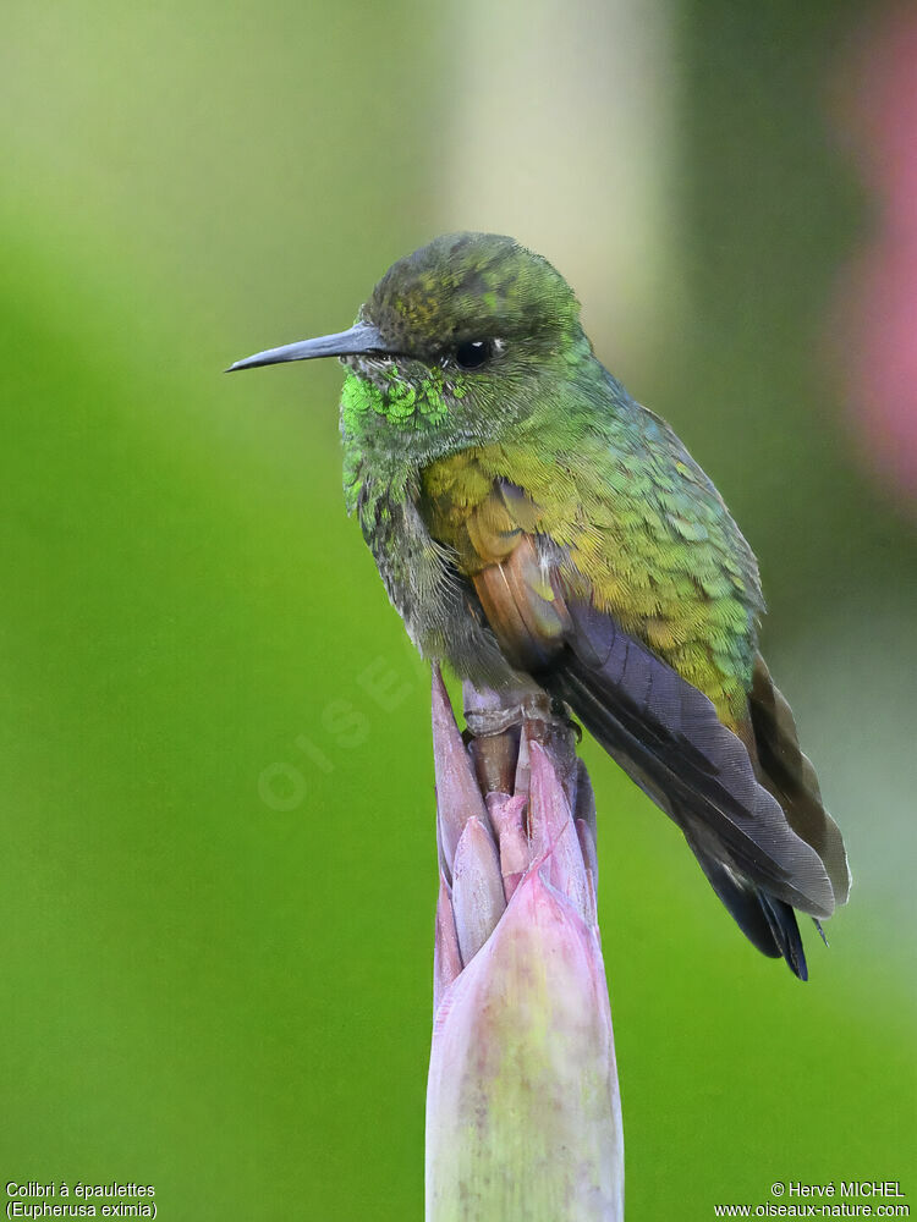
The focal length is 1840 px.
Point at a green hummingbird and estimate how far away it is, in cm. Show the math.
Location: (574, 557)
Edges: (384, 276), (824, 912)
Apparent span = sqrt((824 - 384)^2 + (912 - 276)^2) = 773 px
Actual span ≈ 8.5 cm
Distance from the camera = focal length * actual span / apparent span = 1840 * 8.5 / 773 = 20.2 cm
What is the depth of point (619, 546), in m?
0.199
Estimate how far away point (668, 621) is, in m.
0.199
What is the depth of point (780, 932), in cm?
20.3
